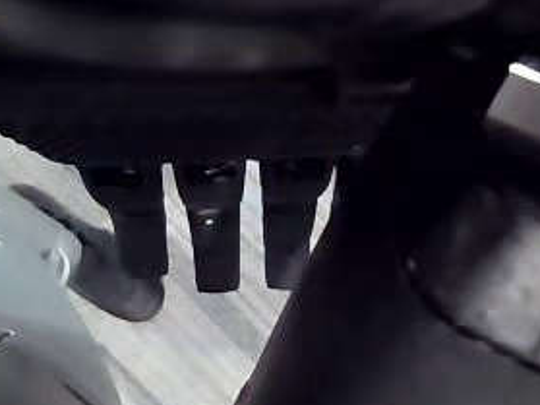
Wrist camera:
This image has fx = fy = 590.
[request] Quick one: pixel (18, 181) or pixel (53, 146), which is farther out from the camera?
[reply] Pixel (18, 181)
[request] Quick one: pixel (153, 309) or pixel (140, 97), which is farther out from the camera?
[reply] Pixel (153, 309)
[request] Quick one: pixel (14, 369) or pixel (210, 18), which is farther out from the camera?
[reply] Pixel (14, 369)
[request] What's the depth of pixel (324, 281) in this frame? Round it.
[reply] 7 cm
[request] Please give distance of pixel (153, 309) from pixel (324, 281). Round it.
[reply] 60 cm
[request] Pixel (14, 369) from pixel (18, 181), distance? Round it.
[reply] 51 cm
